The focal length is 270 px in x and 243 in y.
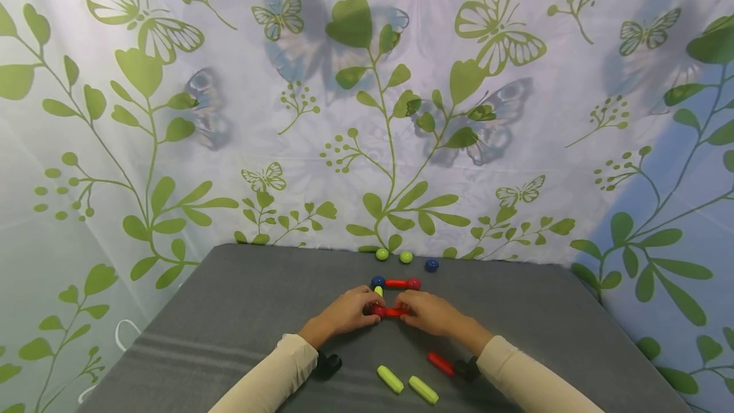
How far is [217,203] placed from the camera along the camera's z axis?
714mm

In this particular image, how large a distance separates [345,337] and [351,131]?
47.7cm

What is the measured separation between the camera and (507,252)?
765mm

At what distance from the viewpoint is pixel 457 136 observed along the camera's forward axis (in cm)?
56.9

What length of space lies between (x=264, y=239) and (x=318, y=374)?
1.421 ft

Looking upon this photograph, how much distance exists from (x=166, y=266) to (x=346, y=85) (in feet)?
2.076

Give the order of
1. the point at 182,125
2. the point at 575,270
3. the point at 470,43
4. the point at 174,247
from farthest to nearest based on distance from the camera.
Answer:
the point at 575,270
the point at 174,247
the point at 182,125
the point at 470,43

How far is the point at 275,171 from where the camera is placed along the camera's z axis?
0.634 m

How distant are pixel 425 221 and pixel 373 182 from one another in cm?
18.2

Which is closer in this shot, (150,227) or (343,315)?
(343,315)

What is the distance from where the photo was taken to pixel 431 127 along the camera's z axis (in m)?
0.557

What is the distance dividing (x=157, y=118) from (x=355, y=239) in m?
0.538

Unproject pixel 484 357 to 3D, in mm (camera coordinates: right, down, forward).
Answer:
(187, 253, 410)

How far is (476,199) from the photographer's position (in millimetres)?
643

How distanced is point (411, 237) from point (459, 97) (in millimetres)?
397

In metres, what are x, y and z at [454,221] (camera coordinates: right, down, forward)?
(0.237, 0.041, 0.689)

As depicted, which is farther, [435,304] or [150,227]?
[150,227]

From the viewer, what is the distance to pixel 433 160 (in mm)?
607

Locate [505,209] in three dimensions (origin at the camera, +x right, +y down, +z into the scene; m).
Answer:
(0.353, 0.007, 0.663)

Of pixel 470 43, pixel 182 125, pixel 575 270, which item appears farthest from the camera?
pixel 575 270

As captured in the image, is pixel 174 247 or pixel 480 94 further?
pixel 174 247

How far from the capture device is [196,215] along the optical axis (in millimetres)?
699

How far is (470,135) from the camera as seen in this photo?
0.567m
